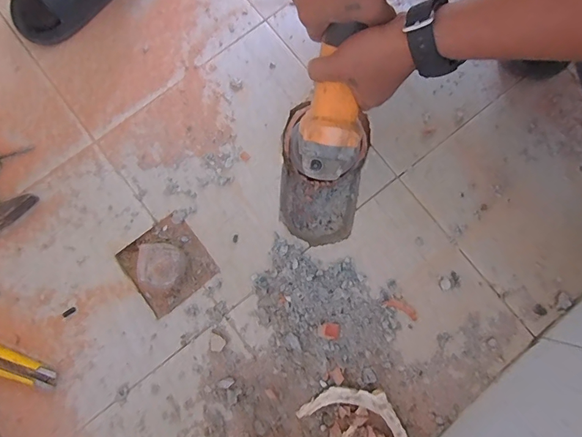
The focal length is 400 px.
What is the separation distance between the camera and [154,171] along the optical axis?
55.1cm

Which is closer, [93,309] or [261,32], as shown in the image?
[93,309]

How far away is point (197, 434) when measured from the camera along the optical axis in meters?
0.516

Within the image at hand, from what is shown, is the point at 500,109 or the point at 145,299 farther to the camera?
the point at 500,109

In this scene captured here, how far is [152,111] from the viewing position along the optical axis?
558 mm

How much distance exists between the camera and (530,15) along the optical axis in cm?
29.8

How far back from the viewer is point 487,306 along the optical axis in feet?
1.808

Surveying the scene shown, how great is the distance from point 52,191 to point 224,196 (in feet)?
0.785

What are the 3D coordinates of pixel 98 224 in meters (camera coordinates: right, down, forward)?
(-0.264, 0.008, 0.540)

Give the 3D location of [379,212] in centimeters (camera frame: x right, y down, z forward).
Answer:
(12.1, -0.9, 55.9)

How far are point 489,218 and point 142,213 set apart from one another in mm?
477

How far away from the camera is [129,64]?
56.5cm

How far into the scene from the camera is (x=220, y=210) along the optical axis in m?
0.544

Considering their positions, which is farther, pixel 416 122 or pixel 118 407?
pixel 416 122

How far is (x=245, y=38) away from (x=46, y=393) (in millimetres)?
552

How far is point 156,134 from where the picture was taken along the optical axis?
21.91 inches

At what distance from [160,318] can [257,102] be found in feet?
1.065

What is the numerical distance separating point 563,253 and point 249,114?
0.473 meters

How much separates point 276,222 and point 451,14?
1.038 feet

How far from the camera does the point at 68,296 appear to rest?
526mm

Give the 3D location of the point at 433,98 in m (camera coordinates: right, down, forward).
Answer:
(0.207, -0.175, 0.585)
